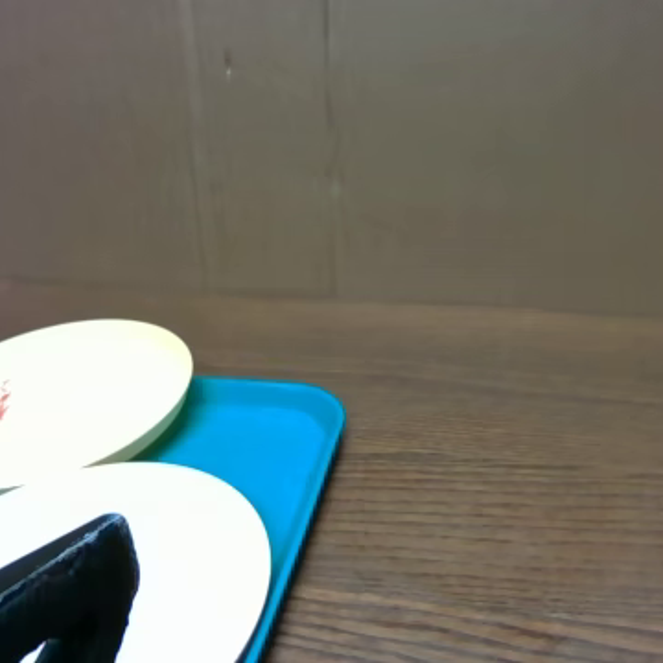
(1) Which side of the fingers is the tray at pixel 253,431 on, and how far over? Tell me briefly.
Solution: 118 mm to the left or so.
(2) Relative to where the hand is now, is the white plate at pixel 52,404 left or right? Tell me briefly.
Solution: Going by the photo, left.
(3) Along the direction of approach, how far does the tray lie ahead of the tips? Tell me briefly.
Solution: That'd be 280 mm.
